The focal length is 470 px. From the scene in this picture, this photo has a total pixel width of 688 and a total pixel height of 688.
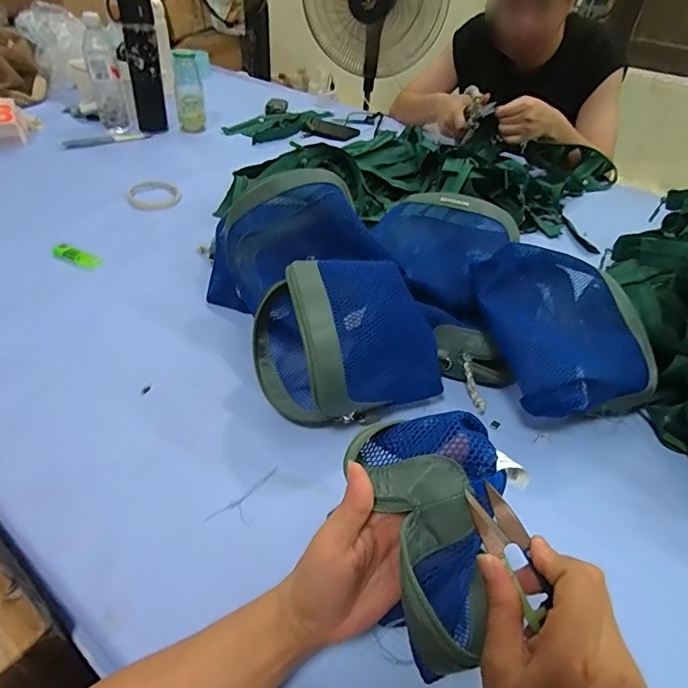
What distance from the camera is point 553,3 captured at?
101.4cm

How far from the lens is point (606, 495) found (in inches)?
18.22

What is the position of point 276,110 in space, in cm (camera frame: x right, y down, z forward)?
(-17.5, -60.9, 123.3)

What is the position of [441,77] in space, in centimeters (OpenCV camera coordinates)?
(25.8, -70.6, 125.2)

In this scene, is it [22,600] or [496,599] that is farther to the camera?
[22,600]

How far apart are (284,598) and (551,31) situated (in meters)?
1.259

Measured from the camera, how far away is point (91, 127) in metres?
1.097

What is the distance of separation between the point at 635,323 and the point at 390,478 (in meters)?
0.392

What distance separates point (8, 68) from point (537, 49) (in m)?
1.202

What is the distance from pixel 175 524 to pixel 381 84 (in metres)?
1.654

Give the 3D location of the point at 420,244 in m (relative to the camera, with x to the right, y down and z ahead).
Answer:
(0.106, -0.136, 0.649)

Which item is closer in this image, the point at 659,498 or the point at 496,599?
the point at 496,599

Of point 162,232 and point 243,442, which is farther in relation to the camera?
point 162,232

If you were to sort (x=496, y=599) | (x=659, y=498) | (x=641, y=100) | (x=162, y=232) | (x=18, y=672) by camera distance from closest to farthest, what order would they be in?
(x=496, y=599)
(x=18, y=672)
(x=659, y=498)
(x=162, y=232)
(x=641, y=100)

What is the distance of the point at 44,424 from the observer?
0.457 meters

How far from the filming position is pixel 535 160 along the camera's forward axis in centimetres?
110.5

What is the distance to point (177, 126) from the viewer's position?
3.797 ft

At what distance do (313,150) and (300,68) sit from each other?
69.84 inches

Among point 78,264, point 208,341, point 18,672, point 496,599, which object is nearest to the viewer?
point 496,599

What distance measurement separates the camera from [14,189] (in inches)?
33.13

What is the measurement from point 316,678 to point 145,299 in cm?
48.4

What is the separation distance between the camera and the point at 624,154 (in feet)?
6.115

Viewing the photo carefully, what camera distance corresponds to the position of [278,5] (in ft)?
7.047
